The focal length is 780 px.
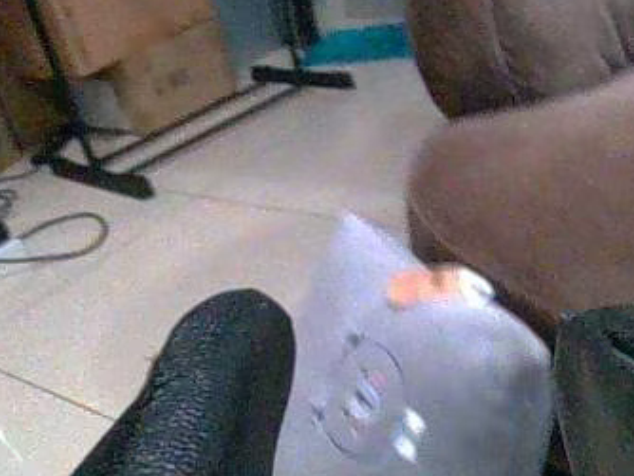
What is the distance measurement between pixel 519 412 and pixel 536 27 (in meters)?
0.383

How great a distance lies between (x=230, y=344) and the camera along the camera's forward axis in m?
0.079

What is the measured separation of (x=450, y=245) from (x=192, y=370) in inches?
20.37

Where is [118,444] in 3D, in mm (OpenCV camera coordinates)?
(-17, 18, 67)

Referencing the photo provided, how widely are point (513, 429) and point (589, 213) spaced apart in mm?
158

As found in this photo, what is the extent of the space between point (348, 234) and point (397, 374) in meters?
0.176

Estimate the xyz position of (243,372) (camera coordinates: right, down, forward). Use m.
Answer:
(-0.007, 0.013, 0.076)

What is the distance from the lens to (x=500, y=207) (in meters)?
0.554

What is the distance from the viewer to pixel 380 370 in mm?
485

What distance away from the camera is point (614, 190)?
1.662ft

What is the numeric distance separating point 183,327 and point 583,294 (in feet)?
1.385

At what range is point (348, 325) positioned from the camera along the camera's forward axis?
530 millimetres

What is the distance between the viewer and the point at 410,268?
537mm

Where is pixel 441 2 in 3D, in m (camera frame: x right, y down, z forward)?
(0.108, -0.201, 0.669)

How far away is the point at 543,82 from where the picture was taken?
27.38 inches

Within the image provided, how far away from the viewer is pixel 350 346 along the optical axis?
51.7 centimetres

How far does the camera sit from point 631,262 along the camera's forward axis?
1.501 feet
